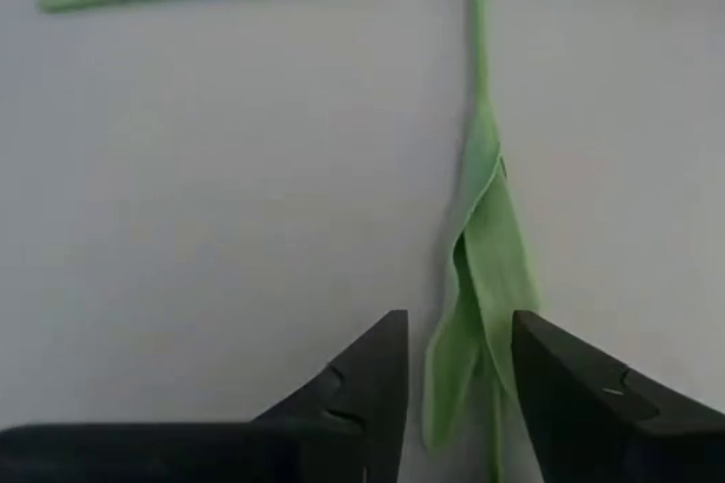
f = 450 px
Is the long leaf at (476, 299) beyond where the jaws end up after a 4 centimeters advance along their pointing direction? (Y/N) N.
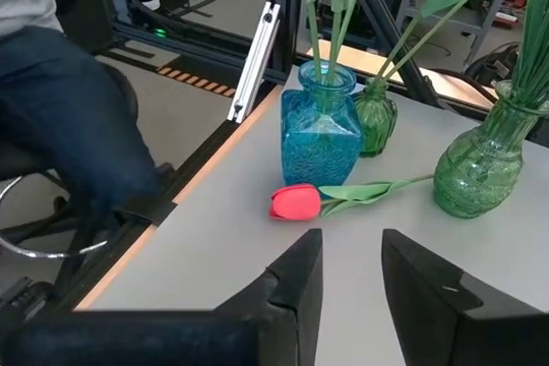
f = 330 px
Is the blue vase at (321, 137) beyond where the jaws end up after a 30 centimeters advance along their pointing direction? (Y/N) N.
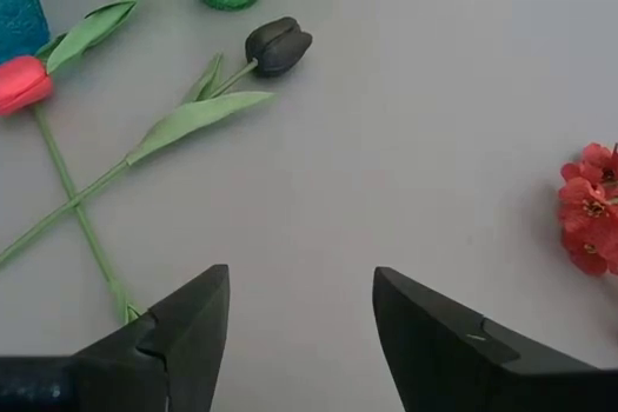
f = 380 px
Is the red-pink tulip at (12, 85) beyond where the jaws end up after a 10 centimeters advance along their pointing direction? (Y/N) Y.
